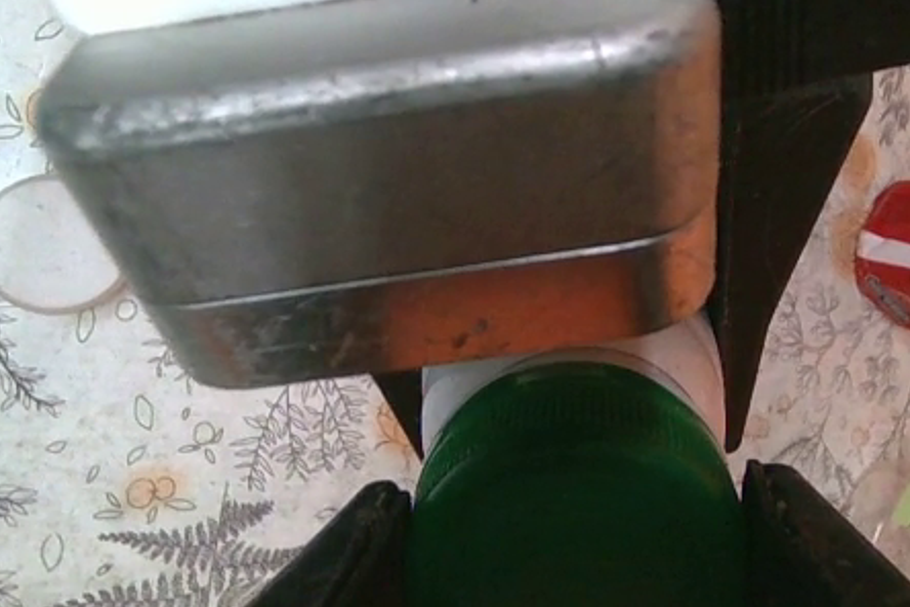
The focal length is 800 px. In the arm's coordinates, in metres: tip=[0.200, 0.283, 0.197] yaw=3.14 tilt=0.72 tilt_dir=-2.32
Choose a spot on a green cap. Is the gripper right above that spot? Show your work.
Green cap: pixel (578, 556)
Going straight down, the gripper lands at: (573, 512)
Error right in the image ≈ -0.005 m
Error up in the image ≈ -0.001 m
Image right, in the arm's axes = (cos(yaw), sin(yaw)) = (cos(3.14), sin(3.14)) = (-1.000, 0.002)
Image up, in the arm's axes = (-sin(yaw), cos(yaw)) = (-0.002, -1.000)
Move = error right × image right + error up × image up = -0.005 × (-1.000, 0.002) + (-0.001) × (-0.002, -1.000) = (0.005, 0.001) m
Target = tip + move = (0.200, 0.283) + (0.005, 0.001) = (0.205, 0.284) m
Distance to move = √(0.005² + 0.001²) = 0.005 m
Lined up (within 0.02 m)? 0.005 < 0.02, so yes
